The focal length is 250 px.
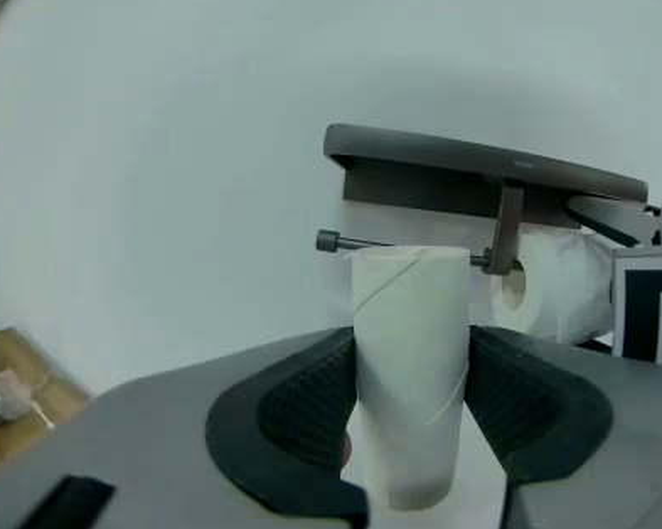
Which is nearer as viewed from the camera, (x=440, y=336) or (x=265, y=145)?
(x=440, y=336)

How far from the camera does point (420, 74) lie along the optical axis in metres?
0.217

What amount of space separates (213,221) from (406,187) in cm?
22.5

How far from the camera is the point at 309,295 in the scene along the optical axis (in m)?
0.289

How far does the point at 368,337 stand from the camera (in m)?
0.089

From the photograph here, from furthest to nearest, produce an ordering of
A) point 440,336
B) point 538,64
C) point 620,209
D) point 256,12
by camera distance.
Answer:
point 256,12, point 538,64, point 620,209, point 440,336

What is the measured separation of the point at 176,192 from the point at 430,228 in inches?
12.20

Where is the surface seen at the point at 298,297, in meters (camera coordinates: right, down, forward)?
(-0.035, 0.036, 0.292)

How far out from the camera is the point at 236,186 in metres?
0.288

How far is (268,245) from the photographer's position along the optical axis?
29.0 cm

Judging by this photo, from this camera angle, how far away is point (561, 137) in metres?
0.187

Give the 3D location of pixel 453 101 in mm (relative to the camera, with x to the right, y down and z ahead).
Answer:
(125, -174, 214)

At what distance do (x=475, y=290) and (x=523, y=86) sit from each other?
248 mm

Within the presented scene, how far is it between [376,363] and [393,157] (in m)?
0.127

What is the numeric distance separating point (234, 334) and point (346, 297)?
0.481ft

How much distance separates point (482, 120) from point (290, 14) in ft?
0.924

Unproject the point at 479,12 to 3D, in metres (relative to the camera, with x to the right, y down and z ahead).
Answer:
(0.164, -0.310, 0.180)

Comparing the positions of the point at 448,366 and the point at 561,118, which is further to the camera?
the point at 561,118

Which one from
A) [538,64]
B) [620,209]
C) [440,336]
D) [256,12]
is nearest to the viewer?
[440,336]

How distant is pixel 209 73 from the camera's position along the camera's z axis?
10.86 inches

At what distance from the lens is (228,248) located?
30.3cm

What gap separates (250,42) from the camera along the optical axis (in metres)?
0.257
